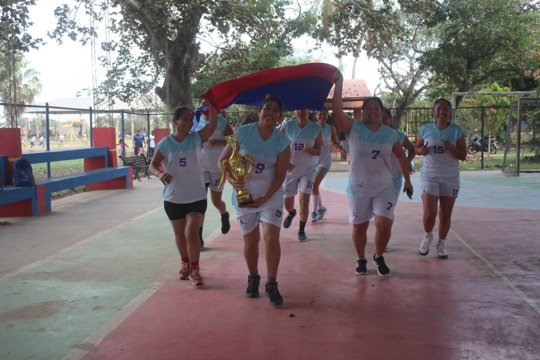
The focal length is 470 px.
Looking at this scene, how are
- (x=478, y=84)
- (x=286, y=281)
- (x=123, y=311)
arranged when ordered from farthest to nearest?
1. (x=478, y=84)
2. (x=286, y=281)
3. (x=123, y=311)

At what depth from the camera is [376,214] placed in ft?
15.9

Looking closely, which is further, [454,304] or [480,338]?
[454,304]

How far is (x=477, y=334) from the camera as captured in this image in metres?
3.50

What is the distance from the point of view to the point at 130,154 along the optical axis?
2762cm

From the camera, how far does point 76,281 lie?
16.3ft

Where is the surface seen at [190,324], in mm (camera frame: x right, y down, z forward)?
(-639, 1159, 3777)

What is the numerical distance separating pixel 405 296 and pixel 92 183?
10472mm

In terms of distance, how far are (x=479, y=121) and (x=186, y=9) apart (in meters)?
18.9

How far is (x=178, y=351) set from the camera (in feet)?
10.8

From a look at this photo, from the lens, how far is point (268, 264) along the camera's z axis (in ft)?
14.0

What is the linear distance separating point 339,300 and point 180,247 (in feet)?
5.86

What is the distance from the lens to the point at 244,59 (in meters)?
20.3

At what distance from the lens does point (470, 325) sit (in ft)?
12.1

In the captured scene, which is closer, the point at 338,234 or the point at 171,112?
the point at 338,234

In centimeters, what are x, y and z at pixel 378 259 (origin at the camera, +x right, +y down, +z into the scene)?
(117, 85, 505)

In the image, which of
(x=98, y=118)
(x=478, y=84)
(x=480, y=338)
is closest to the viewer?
(x=480, y=338)

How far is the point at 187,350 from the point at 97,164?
11454mm

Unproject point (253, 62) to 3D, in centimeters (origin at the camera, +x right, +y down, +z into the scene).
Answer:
(-80, -574, 2300)

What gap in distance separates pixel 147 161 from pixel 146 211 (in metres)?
8.56

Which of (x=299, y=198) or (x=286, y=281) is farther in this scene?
(x=299, y=198)

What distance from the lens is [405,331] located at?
3.57 meters

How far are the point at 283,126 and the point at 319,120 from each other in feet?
2.16
